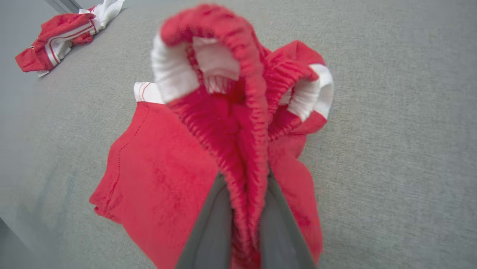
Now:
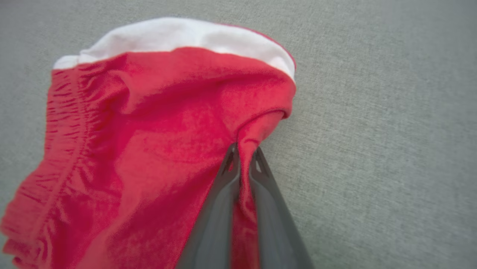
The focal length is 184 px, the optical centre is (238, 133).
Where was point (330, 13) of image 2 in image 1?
[306, 26]
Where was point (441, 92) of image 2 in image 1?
[395, 68]
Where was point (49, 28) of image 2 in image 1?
[111, 72]
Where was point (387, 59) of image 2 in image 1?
[351, 52]
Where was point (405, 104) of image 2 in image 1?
[364, 82]
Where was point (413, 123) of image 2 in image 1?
[371, 95]
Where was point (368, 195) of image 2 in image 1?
[338, 148]
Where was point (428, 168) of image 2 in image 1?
[384, 124]
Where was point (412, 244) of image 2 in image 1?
[374, 177]
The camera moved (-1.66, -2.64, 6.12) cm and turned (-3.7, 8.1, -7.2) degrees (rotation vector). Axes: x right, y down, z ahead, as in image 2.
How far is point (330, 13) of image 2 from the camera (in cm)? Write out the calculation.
In image 1: (306, 26)
Lens distortion: small
Corrected for the turn = (306, 26) rotated by (3.7, -8.1, 7.2) degrees = (293, 23)
Shift in x = 293 - 330 = -37 px
Pixels from centre = 293 - 238 = 55 px
Depth = (focal length · move right - pixels from centre · move ahead) / shift = (184 · (-1.66) - 55 · 6.12) / (-37) = (-305.44 - 336.6) / (-37) = -642.04 / (-37) = 17.4 cm
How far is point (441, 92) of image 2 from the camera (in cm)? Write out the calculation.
In image 1: (395, 68)
Lens distortion: too large to triangulate
Depth ≈ 13.1 cm
